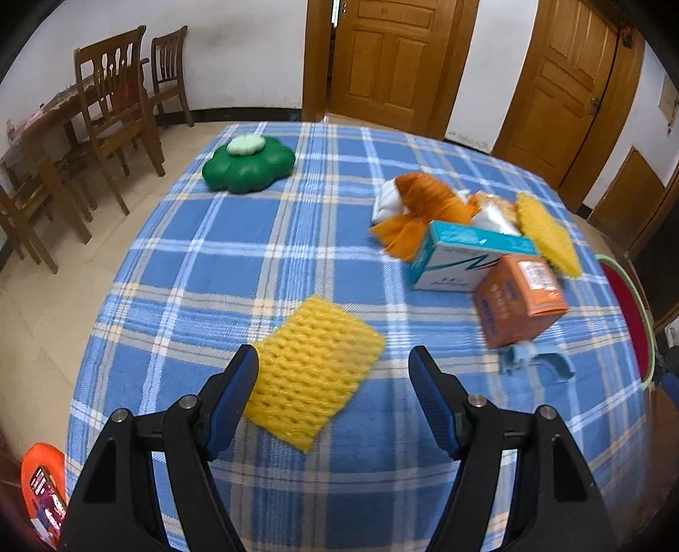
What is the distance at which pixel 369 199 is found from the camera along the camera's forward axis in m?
0.235

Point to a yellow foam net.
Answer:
[313, 378]

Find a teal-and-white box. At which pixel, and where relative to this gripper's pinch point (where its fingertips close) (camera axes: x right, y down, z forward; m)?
(463, 259), offset (0.079, -0.048, 0.019)

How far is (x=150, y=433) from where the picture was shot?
0.186 feet

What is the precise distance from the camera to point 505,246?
0.472 feet

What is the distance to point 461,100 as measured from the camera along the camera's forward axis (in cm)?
120.1

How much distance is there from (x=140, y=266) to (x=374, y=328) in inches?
7.54

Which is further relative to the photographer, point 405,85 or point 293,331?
point 405,85

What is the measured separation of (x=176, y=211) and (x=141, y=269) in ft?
0.234

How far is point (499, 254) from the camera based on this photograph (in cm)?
14.3

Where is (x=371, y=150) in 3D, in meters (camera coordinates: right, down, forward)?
(0.045, -0.165, 0.300)

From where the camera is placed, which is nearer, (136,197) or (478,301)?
(478,301)

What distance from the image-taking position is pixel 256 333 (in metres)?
0.151

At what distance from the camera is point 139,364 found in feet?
0.422

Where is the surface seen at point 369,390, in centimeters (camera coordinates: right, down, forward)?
(1.9, 6.1, 13.6)

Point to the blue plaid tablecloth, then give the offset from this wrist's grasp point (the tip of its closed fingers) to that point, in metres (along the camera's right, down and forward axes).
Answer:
[255,263], offset (-0.058, -0.047, 0.052)

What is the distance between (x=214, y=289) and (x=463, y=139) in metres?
1.838

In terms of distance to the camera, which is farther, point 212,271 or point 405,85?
point 405,85

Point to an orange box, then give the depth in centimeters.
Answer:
(520,299), 12.5 centimeters

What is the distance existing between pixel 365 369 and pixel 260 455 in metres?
0.075

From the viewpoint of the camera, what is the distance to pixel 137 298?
0.510 feet
